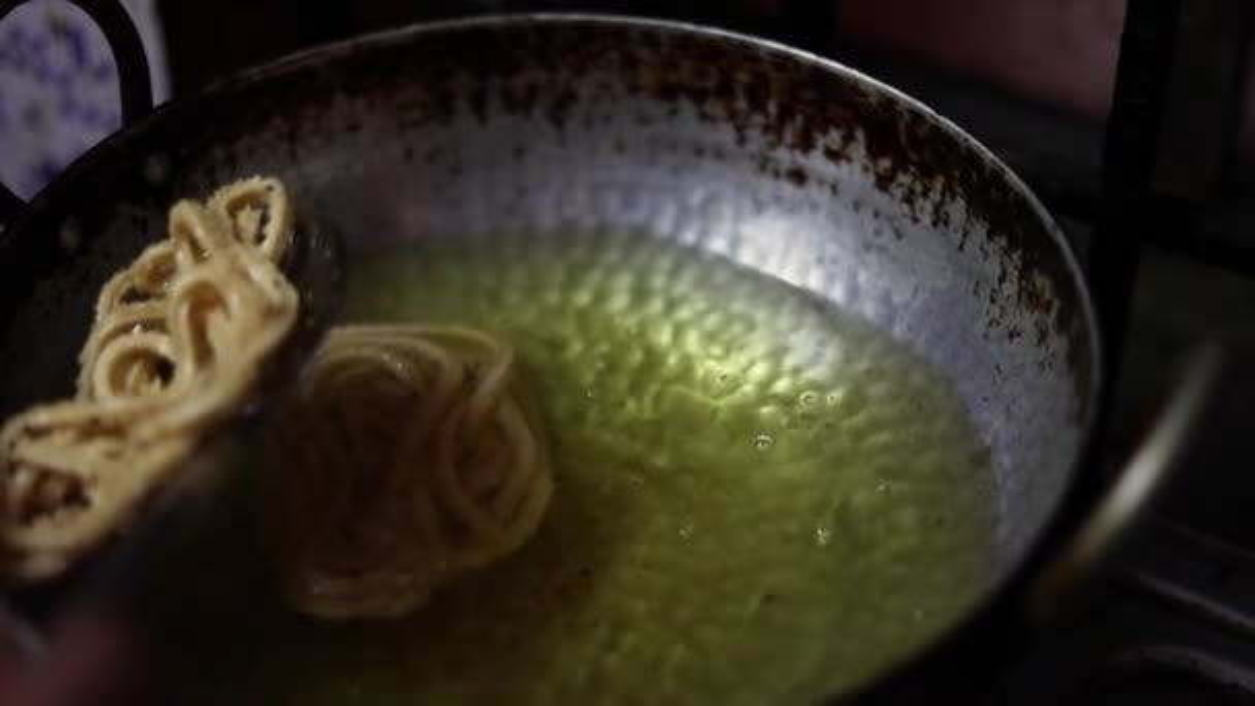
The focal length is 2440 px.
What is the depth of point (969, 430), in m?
0.88
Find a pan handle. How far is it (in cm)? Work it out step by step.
Location: (1125, 490)
Endpoints: (1033, 620), (1220, 356)
Size in pixels = √((1220 - 1033)² + (620 - 356)²) = 324 px
Actual size ≈ 8.5 cm
Depth = focal length · actual size / size in pixels = 2440 · 8.5 / 324 = 64.0 cm
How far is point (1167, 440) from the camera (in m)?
0.63
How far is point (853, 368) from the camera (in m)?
0.92
